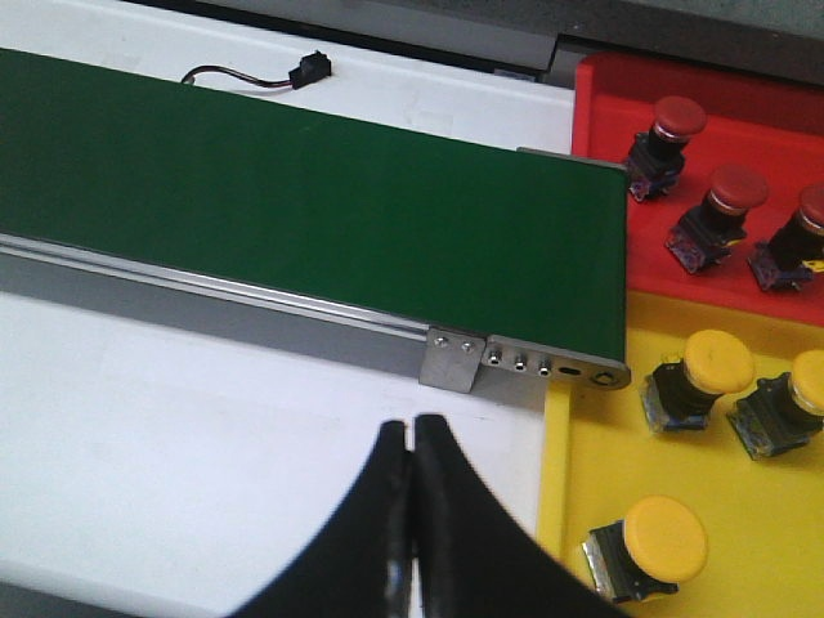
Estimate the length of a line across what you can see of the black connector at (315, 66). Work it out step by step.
Real size ≈ 3.9 cm
Opposite edges: (290, 78), (330, 60)
Size in pixels = √((330 − 290)² + (78 − 60)²) = 44 px
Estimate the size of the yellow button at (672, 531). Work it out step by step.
Real size ≈ 3.6 cm
Opposite edges: (638, 566), (692, 512)
Size in pixels = √((692 − 638)² + (566 − 512)²) = 76 px
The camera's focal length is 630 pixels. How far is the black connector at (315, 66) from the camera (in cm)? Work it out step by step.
Depth = focal length × real size ÷ size in pixels = 630 × 3.9 ÷ 44 = 55.8 cm
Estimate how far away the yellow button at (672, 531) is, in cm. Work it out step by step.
Depth = focal length × real size ÷ size in pixels = 630 × 3.6 ÷ 76 = 29.8 cm
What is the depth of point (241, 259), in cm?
36.6
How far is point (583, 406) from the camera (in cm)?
40.5
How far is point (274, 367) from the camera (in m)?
0.407
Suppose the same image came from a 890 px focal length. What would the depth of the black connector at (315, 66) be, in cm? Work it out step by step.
Depth = focal length × real size ÷ size in pixels = 890 × 3.9 ÷ 44 = 78.9 cm
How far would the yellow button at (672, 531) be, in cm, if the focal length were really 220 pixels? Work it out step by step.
Depth = focal length × real size ÷ size in pixels = 220 × 3.6 ÷ 76 = 10.4 cm
